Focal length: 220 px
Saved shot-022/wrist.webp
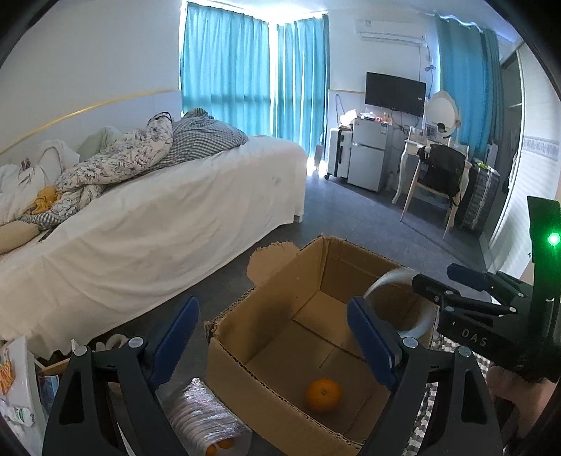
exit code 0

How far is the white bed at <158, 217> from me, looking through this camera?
75.4 cm.
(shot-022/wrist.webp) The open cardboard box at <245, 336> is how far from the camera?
29.1 cm.
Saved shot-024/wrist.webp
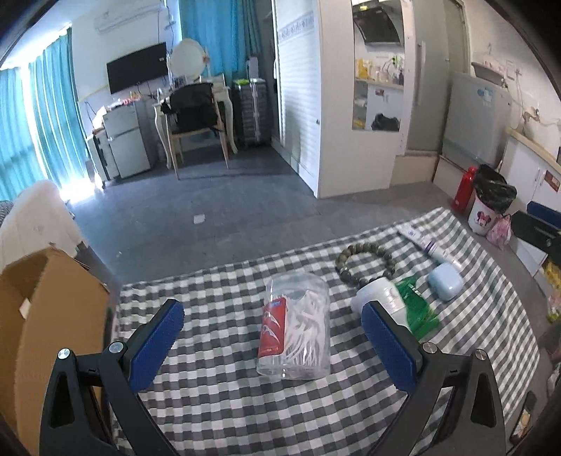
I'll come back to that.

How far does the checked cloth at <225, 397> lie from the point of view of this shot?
15.8 cm.
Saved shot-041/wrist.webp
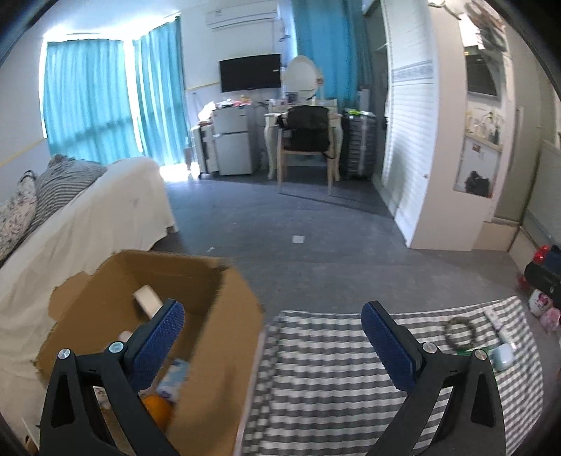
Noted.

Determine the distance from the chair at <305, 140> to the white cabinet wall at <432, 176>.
98.5 cm.
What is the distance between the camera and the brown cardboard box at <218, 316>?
22.3 cm.
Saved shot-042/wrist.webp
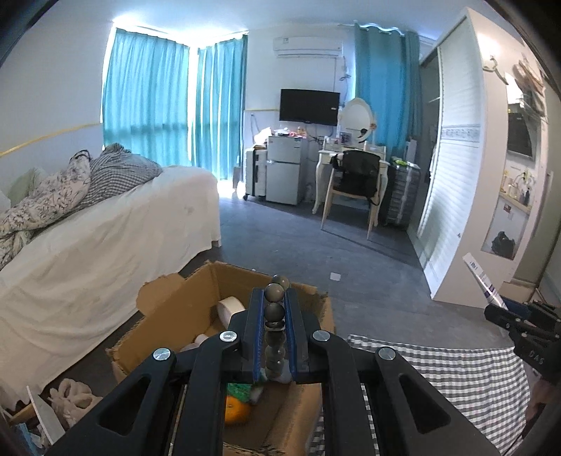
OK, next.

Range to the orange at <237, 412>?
24.4 cm.
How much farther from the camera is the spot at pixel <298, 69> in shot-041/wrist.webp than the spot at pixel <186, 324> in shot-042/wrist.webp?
142.7 cm.
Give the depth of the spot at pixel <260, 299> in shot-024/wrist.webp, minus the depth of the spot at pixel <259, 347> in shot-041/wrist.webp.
-4.8 cm.
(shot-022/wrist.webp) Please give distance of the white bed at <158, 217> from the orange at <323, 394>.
78.7 cm.
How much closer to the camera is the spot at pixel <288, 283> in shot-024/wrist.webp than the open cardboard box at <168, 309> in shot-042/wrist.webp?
13.2 cm.
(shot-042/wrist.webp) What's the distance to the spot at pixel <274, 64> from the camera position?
213.0 cm.
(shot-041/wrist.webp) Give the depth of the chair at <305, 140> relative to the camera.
154.7 cm.
